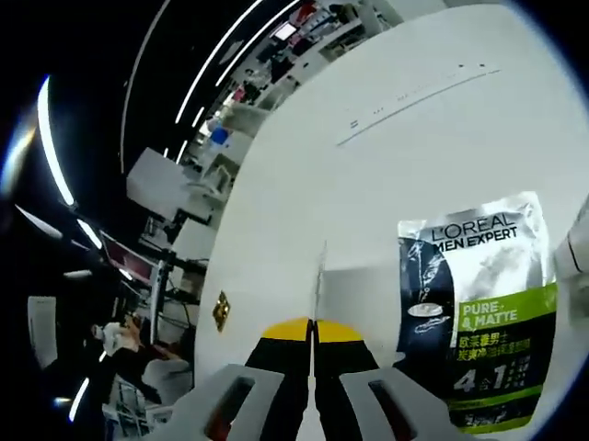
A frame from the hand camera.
> how far is the spot at 179,147 from the spot at 190,152 in real life
[A] 0.9ft
[B] 1.3ft
[C] 1.8ft
B
> how far is the spot at 230,110 from the spot at 241,330 in real life
[A] 5.5ft
[B] 3.9ft
[C] 7.8ft
A
> how far is the spot at 232,148 from the spot at 403,206 in real life
[A] 13.5ft
[B] 8.7ft
B
